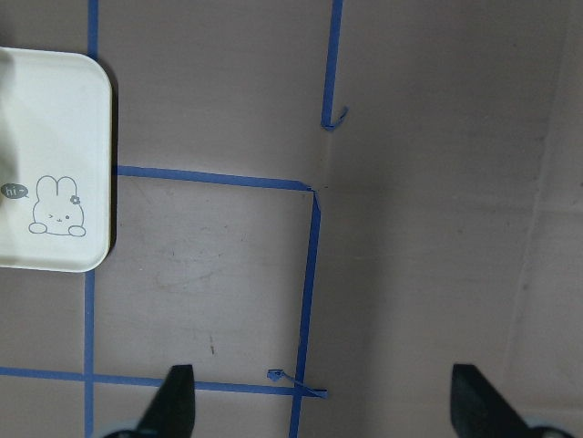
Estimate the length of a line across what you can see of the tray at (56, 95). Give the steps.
Actual size ≈ 22.5 cm
Opposite edges: (56, 52), (56, 270)
Apparent size = 270 - 52 = 218 px
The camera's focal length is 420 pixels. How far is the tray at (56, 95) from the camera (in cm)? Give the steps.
Depth = focal length * actual size / apparent size = 420 * 22.5 / 218 = 43.3 cm
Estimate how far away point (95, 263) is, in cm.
45.4
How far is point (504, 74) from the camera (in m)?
0.438
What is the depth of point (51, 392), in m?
0.485
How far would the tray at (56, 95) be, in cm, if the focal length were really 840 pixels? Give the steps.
Depth = focal length * actual size / apparent size = 840 * 22.5 / 218 = 86.7 cm
